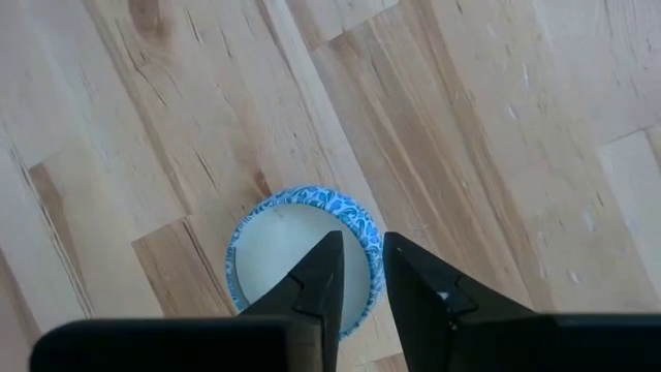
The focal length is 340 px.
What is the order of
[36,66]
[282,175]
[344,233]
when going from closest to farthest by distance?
[344,233]
[282,175]
[36,66]

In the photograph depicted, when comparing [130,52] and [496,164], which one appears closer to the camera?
[496,164]

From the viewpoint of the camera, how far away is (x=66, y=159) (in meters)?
0.19

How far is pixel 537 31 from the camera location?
5.12 inches

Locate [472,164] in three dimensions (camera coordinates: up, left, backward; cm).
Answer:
(0.9, -5.7, -14.1)

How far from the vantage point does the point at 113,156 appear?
179 millimetres

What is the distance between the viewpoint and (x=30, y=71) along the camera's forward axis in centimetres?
18.4

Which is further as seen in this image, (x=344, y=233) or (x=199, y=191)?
(x=199, y=191)

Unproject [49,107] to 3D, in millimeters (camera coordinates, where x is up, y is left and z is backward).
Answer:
(44, 160, -184)

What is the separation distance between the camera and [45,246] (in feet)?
0.64

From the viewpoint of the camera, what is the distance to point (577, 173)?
0.13 metres

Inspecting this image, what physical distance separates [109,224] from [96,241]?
0.047ft

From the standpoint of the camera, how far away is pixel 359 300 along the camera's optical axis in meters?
0.12

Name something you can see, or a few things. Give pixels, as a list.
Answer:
- round holder (297, 254)

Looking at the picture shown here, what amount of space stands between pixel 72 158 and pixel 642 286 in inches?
11.00

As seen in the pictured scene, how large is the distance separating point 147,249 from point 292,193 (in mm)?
107

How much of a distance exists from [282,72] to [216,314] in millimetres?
128

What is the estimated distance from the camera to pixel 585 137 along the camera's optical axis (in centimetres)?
13.1
